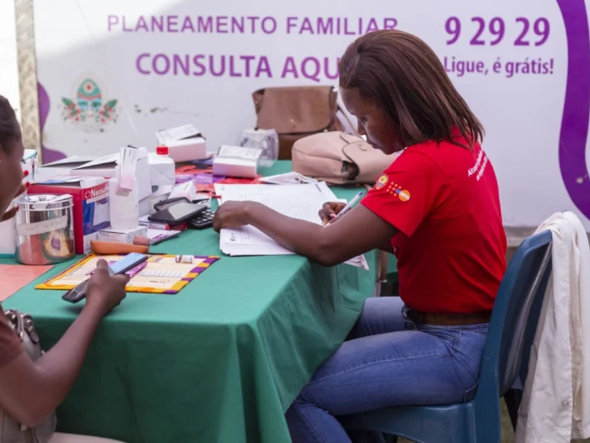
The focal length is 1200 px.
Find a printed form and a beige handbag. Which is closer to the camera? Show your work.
Printed form: pixel (281, 204), depth ≈ 257.0 cm
Beige handbag: pixel (339, 158), depth ≈ 293.1 cm
Depths: 257.0 < 293.1
Closer: printed form
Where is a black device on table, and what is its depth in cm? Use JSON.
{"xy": [113, 270], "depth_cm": 200.9}
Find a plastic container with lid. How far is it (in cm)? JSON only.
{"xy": [44, 229], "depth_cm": 216.7}
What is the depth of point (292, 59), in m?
3.70
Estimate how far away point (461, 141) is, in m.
2.17
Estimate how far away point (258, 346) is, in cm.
185.7
